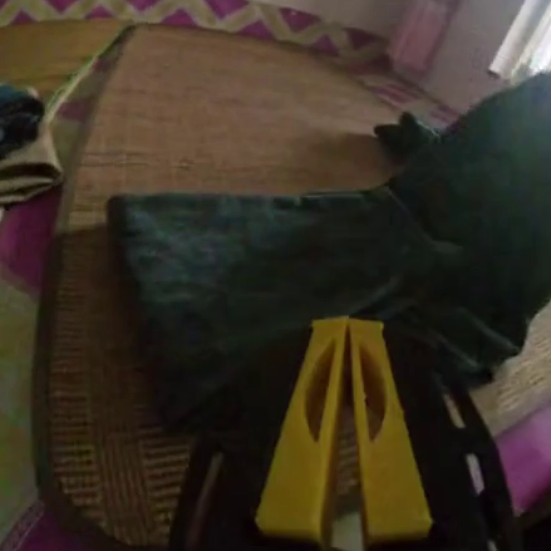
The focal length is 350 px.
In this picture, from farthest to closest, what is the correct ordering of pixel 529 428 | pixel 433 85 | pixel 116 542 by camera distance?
pixel 433 85 → pixel 529 428 → pixel 116 542

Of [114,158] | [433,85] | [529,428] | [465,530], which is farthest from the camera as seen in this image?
[433,85]

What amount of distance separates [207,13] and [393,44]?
0.886 meters

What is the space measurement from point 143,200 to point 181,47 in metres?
0.990

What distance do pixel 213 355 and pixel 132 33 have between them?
142.4cm

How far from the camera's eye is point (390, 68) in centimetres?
161.7

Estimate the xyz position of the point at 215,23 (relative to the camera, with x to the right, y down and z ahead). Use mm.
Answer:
(-333, -1157, 1432)

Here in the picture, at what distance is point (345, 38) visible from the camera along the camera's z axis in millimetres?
1585

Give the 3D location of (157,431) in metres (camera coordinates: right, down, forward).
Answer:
(-0.084, 0.102, 0.223)

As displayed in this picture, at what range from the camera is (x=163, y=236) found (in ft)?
1.146

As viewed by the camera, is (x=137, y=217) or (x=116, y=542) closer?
(x=116, y=542)

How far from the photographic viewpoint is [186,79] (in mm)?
787

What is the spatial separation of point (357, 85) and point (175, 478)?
4.293ft

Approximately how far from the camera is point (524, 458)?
9.83 inches

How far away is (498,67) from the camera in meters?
1.178

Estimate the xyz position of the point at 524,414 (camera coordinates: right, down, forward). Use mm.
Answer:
(251, 141, 282)

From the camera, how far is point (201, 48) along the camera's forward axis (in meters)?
1.093

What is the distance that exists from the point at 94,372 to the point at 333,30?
1881 mm

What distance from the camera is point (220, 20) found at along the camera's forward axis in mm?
1428

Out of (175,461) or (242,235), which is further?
(242,235)

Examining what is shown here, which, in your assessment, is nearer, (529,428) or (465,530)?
(465,530)

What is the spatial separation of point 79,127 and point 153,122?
125mm

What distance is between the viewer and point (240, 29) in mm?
1476
